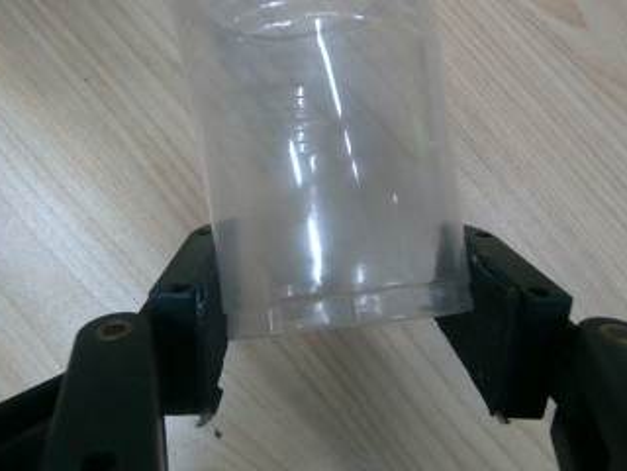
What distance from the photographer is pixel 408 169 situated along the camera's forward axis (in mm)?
80

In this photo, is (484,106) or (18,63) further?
(484,106)

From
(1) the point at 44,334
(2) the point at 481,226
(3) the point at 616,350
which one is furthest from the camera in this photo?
(2) the point at 481,226

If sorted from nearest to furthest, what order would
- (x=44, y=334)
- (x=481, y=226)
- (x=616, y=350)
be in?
(x=616, y=350), (x=44, y=334), (x=481, y=226)

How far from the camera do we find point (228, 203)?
0.263 ft

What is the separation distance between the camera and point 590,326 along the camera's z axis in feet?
0.227

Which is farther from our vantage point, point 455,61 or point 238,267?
point 455,61

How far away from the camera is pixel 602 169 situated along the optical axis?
17.4 centimetres

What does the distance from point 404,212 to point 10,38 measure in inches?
5.89

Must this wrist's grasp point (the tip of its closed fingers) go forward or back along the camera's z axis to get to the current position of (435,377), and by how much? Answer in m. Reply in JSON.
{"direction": "forward", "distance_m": 0.042}

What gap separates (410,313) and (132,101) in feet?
0.399

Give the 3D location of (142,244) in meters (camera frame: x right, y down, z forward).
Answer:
(-0.058, 0.003, 0.142)

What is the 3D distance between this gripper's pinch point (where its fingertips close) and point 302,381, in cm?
5.6

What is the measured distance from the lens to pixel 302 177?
76 mm

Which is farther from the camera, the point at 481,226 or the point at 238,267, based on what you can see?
the point at 481,226

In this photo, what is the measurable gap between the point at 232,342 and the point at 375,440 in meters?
0.061

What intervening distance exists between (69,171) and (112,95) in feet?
0.100

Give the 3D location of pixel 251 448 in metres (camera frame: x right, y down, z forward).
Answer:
(-0.021, 0.071, 0.142)

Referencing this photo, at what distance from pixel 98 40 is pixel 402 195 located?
129mm

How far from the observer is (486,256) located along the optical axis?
0.085m

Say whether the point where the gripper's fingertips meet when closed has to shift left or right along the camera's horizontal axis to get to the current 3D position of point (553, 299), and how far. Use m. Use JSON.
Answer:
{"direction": "right", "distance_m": 0.035}

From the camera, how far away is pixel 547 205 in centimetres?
16.9

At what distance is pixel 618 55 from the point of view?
18.1 centimetres

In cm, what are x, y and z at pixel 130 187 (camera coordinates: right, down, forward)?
(-6.3, -1.6, 14.3)

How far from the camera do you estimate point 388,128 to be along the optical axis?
3.08 inches

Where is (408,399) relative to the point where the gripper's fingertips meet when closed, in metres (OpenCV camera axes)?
(0.030, 0.052, 0.040)

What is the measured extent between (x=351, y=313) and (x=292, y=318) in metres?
0.011
